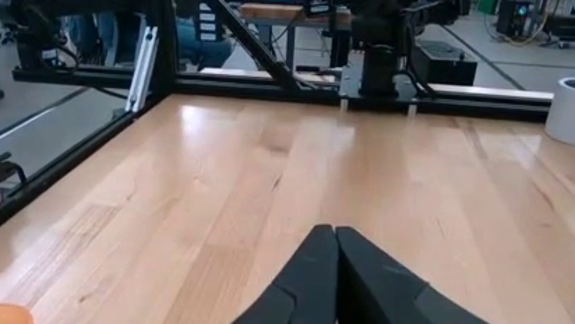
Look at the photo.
Point <381, 43> appears at a camera distance of 695mm.
Point <21, 197> appears at a camera distance of 418mm.
Point <380, 46> appears at a camera distance of 698mm.
Point <162, 31> appears at a camera distance of 810mm.
Point <500, 186> appears at a camera distance of 498mm.
Point <561, 215> appears at a camera distance of 447mm.
A string stretched from point <500, 186> to point <380, 46> would measure 299mm.
